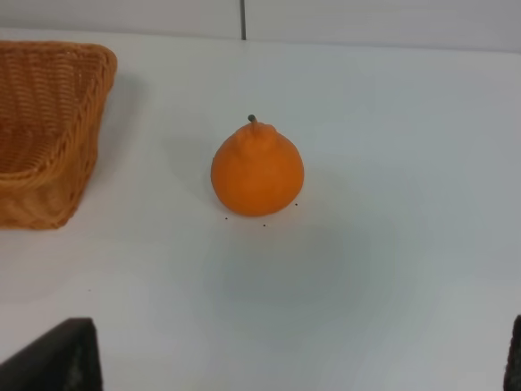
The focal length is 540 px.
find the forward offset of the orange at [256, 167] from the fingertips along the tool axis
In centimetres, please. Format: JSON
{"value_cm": 34.7}

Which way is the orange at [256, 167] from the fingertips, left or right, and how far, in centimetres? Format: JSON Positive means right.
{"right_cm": -1.8}

